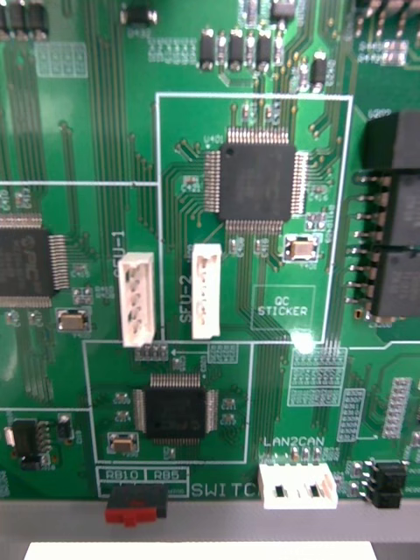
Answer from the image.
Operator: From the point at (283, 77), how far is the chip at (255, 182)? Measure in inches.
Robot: 0.5
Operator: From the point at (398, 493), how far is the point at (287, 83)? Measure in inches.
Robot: 2.7
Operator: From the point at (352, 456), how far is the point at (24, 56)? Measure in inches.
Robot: 3.1
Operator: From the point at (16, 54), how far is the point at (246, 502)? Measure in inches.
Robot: 3.1
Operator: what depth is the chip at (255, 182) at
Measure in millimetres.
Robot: 46
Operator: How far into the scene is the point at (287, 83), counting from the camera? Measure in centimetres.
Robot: 4.3
